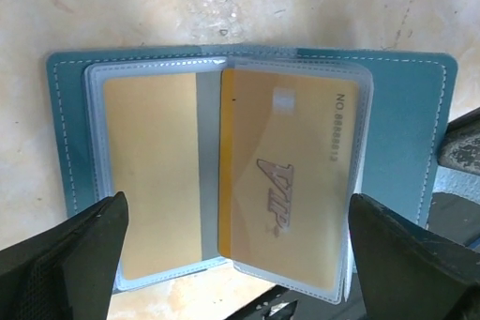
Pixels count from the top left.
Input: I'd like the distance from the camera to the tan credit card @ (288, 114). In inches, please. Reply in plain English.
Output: The range from the camera to the tan credit card @ (288, 114) is 5.9 in.
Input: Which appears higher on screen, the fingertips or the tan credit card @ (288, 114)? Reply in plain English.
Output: In the camera image, the tan credit card @ (288, 114) appears higher than the fingertips.
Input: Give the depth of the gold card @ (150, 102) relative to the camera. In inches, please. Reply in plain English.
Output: The distance between the lens and the gold card @ (150, 102) is 6.1 in.
